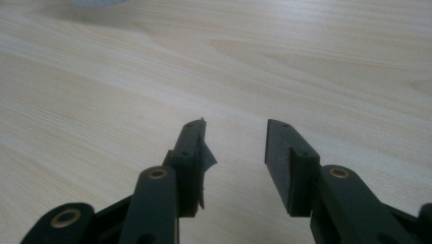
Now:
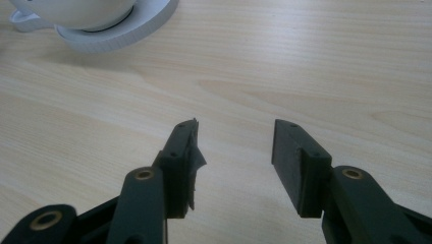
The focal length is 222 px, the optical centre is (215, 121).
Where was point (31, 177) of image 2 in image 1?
[38, 141]
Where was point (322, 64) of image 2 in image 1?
[356, 22]
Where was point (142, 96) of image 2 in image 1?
[148, 57]
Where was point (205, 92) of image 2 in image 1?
[218, 53]
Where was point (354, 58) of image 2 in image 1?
[397, 14]
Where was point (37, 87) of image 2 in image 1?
[37, 46]
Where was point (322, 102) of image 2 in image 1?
[353, 67]
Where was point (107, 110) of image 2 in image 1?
[112, 72]
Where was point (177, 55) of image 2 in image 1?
[187, 10]
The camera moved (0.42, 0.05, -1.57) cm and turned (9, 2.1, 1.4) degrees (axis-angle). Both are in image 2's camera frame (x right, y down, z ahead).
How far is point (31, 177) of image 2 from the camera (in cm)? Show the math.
Match in image 1: (38, 141)
Lens distortion: small
Corrected for the turn = (38, 141) rotated by (-9, -2.1, -1.4) degrees = (20, 183)
Disparity in x = 20 - 31 = -11 px
Pixels from centre = 20 - 215 = -195 px
Depth = (focal length * move right - pixels from centre * move ahead) / disparity = (222 * 0.42 - (-195) * (-1.57)) / (-11) = (93.24 - 306.15) / (-11) = -212.91 / (-11) = 19.4 cm
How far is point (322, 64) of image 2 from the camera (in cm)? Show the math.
Match in image 1: (356, 22)
Lens distortion: small
Corrected for the turn = (356, 22) rotated by (-9, -2.1, -1.4) degrees = (336, 60)
Disparity in x = 336 - 322 = 14 px
Pixels from centre = 336 - 215 = 121 px
Depth = (focal length * move right - pixels from centre * move ahead) / disparity = (222 * 0.42 - 121 * (-1.57)) / 14 = (93.24 - (-189.97)) / 14 = 283.21 / 14 = 20.2 cm
